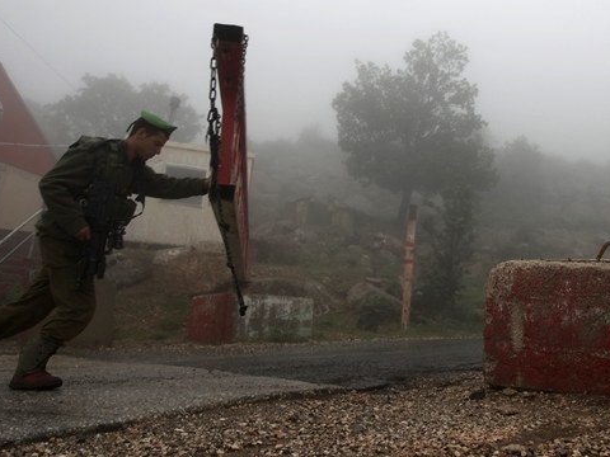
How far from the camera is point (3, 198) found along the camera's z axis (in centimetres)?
1714

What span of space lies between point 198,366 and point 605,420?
3.78 metres

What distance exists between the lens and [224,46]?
2.98 meters

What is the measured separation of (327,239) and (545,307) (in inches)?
772

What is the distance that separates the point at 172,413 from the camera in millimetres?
2682

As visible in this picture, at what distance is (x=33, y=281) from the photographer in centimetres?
322

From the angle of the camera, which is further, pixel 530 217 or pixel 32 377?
pixel 530 217

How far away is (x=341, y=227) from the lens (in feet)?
86.0

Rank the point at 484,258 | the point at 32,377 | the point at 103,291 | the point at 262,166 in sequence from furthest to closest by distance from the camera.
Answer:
1. the point at 262,166
2. the point at 484,258
3. the point at 103,291
4. the point at 32,377

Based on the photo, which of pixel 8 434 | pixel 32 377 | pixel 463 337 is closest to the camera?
pixel 8 434

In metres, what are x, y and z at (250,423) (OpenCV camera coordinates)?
(-0.27, 0.99, 2.62)

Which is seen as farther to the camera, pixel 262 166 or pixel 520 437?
pixel 262 166

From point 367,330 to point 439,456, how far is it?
9834 mm

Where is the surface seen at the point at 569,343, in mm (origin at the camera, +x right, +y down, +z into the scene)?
(1668, 724, 3182)

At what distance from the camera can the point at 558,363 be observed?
10.6 ft

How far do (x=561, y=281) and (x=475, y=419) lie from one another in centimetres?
110

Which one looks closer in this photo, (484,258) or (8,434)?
(8,434)

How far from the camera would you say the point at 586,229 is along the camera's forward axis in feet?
111

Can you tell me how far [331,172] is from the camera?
46.0 meters

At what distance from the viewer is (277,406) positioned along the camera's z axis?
10.1ft

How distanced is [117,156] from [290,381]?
2134 mm

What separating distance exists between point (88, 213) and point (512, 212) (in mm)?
36266

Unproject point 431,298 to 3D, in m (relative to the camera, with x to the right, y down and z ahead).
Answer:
(3.66, 2.04, 14.73)
